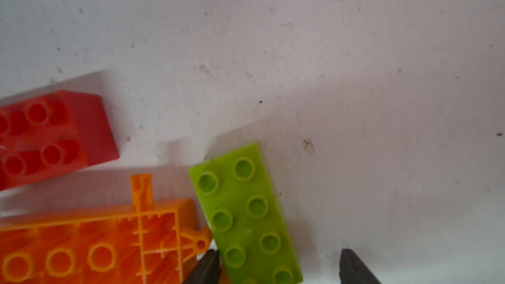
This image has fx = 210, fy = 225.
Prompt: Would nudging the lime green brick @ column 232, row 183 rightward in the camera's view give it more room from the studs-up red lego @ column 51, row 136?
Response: yes

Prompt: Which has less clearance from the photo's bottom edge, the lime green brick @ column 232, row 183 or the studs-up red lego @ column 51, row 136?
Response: the lime green brick

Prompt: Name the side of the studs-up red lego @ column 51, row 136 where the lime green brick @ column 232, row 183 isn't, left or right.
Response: left

